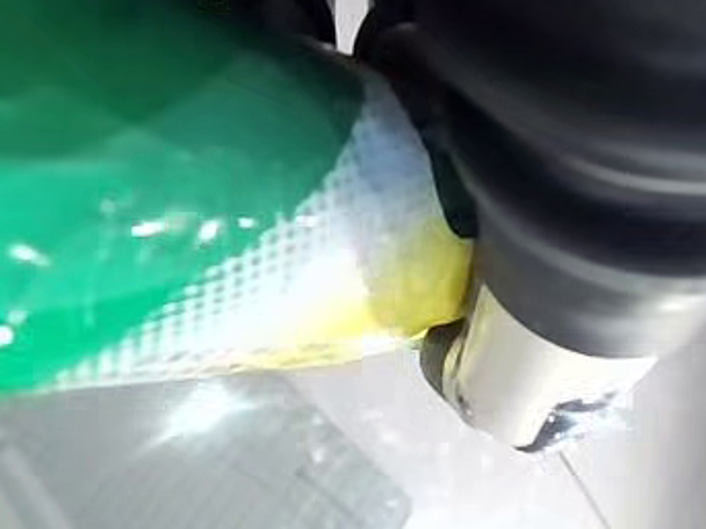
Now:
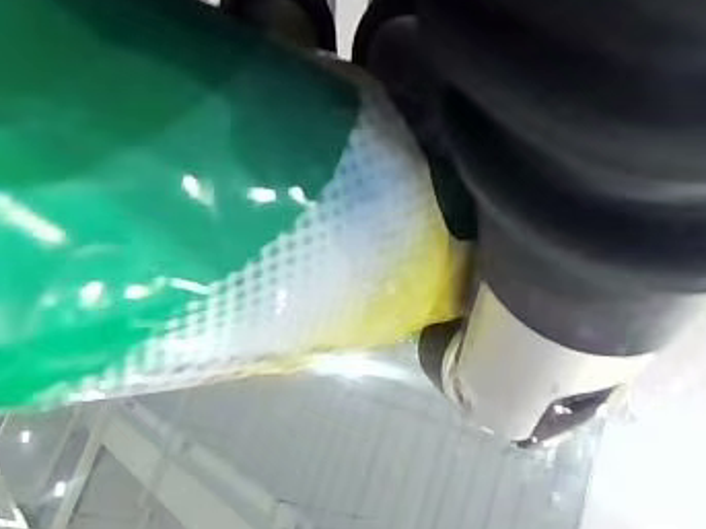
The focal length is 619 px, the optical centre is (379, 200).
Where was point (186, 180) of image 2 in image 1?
moved
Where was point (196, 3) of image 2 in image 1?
on the gripper
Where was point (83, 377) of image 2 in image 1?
on the gripper
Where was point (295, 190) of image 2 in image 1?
moved
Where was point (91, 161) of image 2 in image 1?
moved
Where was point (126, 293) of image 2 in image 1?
moved
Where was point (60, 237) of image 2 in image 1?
moved
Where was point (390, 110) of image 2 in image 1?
on the gripper
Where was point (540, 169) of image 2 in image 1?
on the gripper
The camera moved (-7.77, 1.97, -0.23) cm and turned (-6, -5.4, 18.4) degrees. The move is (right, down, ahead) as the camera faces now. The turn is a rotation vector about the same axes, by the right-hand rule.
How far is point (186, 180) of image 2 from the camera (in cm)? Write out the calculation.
In image 1: it moved, so can't triangulate
Depth ~ 5.7 cm
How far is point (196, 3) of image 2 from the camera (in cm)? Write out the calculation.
In image 1: it moves with the camera, so can't triangulate
Depth ~ 6.5 cm
